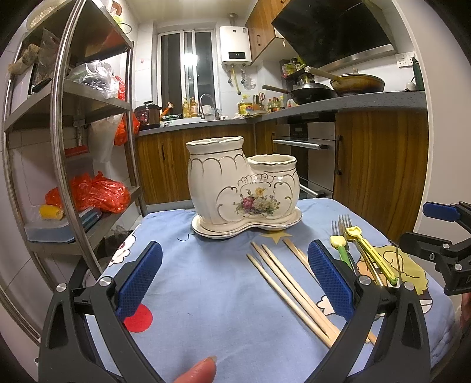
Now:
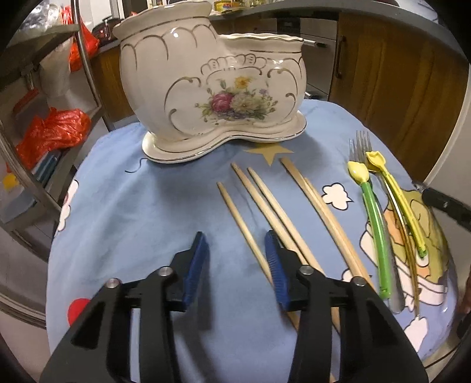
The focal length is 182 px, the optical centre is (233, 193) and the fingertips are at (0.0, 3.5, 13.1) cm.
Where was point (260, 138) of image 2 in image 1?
[269, 226]
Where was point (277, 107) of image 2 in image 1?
[280, 206]
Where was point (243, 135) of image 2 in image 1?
[259, 224]
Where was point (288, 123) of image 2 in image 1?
[289, 216]
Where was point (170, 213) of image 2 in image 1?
[211, 266]
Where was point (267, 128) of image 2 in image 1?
[274, 220]
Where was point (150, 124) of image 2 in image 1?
[205, 211]
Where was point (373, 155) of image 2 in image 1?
[352, 229]
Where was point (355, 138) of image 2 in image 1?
[337, 220]
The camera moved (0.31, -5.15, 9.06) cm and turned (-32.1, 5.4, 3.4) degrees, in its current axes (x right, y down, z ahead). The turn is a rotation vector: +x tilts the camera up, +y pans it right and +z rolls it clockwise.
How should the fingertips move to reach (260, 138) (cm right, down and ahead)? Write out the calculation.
Match in image 1: (269, 226)
Lens distortion: too large to triangulate
Estimated depth ≈ 16.6 cm
Right of the camera ≈ 2.5 cm
Down from the camera ≈ -5.3 cm
From the fingertips = (right, down, depth) - fingertips = (2.5, -5.3, 16.6) - (0.0, 3.5, 13.1) = (2.5, -8.8, 3.5) cm
Between the fingers? no
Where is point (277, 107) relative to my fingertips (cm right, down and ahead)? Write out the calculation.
Match in image 1: (280, 206)
Lens distortion: too large to triangulate
Estimated depth ≈ 14.2 cm
Right of the camera ≈ 3.8 cm
Down from the camera ≈ -7.4 cm
From the fingertips = (right, down, depth) - fingertips = (3.8, -7.4, 14.2) - (0.0, 3.5, 13.1) = (3.8, -10.9, 1.1) cm
Between the fingers? no
